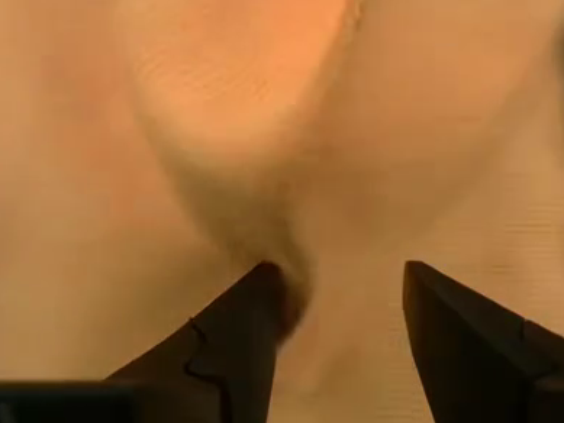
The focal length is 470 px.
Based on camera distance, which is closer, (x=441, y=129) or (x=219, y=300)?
(x=219, y=300)

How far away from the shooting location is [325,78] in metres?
0.127

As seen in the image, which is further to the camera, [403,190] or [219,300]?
[403,190]

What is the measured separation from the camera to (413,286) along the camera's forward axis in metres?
0.097

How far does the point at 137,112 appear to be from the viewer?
0.125 m

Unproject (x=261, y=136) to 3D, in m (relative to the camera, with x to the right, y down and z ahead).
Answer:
(-0.005, -0.019, 0.122)

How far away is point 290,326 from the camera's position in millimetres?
120

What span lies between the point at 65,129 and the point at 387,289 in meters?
0.096

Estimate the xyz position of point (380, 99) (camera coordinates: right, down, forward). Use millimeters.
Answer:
(28, -31, 129)

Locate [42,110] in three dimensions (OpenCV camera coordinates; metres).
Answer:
(-0.064, -0.027, 0.126)

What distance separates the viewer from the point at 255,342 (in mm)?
77

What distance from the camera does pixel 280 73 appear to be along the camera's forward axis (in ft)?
0.406

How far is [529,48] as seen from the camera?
0.134 meters

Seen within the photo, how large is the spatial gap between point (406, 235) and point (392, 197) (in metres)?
0.011

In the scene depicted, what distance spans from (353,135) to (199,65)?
45mm

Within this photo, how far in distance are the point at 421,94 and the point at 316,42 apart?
0.033m

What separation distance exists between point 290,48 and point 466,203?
64 millimetres

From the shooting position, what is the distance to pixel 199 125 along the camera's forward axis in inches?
4.80

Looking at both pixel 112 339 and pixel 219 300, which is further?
pixel 112 339

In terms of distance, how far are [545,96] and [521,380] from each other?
0.337 feet

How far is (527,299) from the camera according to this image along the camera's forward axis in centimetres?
12.5
